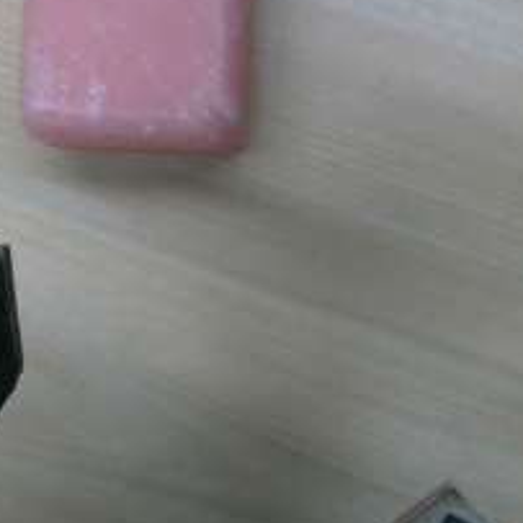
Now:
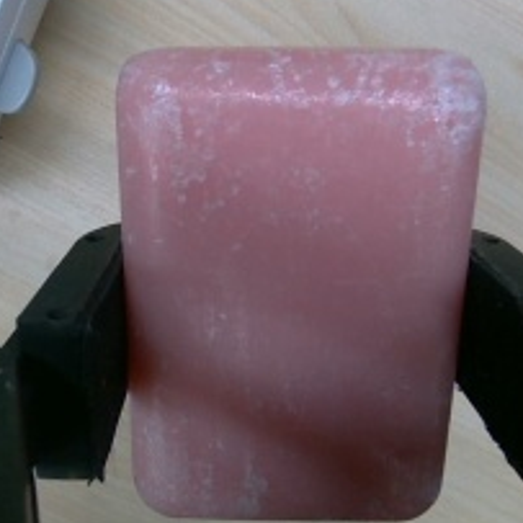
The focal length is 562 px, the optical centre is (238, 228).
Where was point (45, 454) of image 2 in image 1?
on the gripper
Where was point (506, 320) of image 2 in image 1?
on the gripper
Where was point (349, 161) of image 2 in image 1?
out of view
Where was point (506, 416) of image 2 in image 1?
on the gripper
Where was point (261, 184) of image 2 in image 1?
out of view
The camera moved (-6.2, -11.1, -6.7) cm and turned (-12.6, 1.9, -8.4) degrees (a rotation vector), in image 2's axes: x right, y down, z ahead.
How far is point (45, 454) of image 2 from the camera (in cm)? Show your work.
Same point in image 1: it moves with the camera, so can't triangulate
Estimated depth ≈ 7.4 cm
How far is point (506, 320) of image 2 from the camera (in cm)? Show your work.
Same point in image 1: it moves with the camera, so can't triangulate
Estimated depth ≈ 7.7 cm
